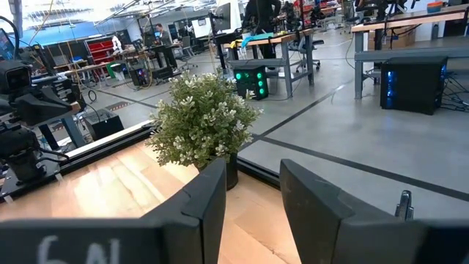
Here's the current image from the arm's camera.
In this image, is the small green potted plant @ (207, 117) less than 50 cm from the tips of the fingers?
=> yep
